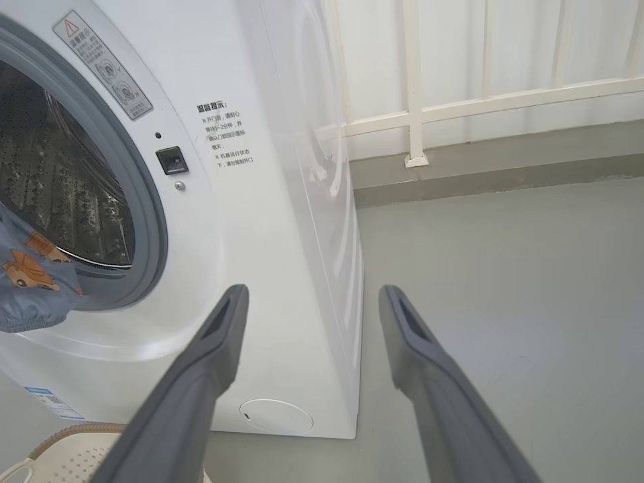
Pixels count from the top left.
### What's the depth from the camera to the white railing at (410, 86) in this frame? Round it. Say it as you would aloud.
eighty-eight centimetres

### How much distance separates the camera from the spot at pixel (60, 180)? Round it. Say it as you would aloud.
fifty-five centimetres

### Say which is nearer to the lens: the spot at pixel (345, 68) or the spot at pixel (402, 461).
the spot at pixel (402, 461)

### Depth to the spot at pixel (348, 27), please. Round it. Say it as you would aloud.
eighty-two centimetres

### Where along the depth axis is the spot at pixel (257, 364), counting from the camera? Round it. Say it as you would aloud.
thirty-seven centimetres

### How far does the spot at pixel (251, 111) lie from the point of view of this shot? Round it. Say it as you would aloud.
twenty-one centimetres

